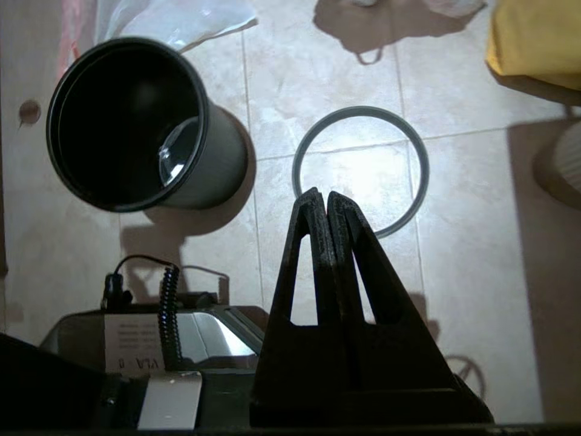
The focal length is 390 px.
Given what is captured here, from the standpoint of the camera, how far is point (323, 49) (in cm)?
78.0

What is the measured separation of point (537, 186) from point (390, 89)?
32.1 cm

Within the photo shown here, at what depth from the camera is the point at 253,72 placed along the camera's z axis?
80.7 cm

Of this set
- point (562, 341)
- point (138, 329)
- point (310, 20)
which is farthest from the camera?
point (310, 20)

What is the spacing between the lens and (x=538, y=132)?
691 millimetres

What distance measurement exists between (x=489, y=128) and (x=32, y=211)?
974 mm

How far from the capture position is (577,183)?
1.889 ft

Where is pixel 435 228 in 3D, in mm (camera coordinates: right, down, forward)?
(268, 19, 715)

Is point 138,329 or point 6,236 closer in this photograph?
point 138,329

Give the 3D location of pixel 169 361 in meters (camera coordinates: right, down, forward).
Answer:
(-0.162, 0.193, 0.522)

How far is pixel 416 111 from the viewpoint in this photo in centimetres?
73.6

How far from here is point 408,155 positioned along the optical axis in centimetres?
73.4

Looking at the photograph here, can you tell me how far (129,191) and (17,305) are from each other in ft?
1.48

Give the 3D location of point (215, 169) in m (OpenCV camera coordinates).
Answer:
(-0.120, -0.077, 0.621)

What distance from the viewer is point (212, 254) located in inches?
31.54

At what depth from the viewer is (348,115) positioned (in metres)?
0.76

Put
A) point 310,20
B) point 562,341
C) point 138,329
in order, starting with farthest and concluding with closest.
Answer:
point 310,20, point 562,341, point 138,329

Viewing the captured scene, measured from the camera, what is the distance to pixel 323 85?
0.78 m

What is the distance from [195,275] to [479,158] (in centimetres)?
59.8

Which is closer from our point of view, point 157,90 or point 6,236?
point 157,90

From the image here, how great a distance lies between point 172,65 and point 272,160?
10.55 inches

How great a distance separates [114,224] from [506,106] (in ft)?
2.71

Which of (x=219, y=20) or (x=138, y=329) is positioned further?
(x=219, y=20)
